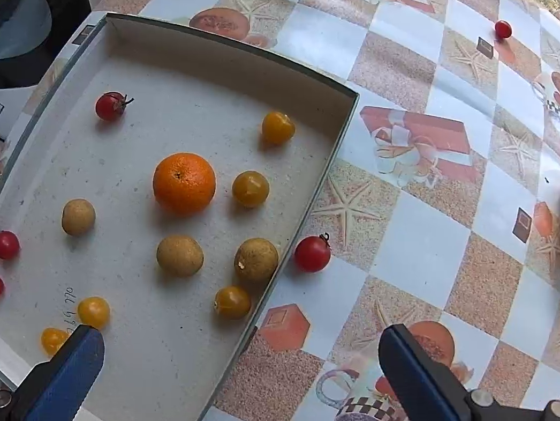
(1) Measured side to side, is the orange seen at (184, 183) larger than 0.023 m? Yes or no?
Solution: Yes.
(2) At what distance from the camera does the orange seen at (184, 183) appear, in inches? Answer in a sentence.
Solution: Looking through the camera, the orange seen at (184, 183) is about 7.3 in away.
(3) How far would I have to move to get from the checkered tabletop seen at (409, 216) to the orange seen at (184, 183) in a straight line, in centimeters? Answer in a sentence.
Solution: The distance of the checkered tabletop seen at (409, 216) from the orange seen at (184, 183) is about 15.2 cm.
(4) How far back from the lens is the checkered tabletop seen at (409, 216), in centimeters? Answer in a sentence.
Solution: From the viewpoint of this photo, the checkered tabletop seen at (409, 216) is 20.8 cm away.
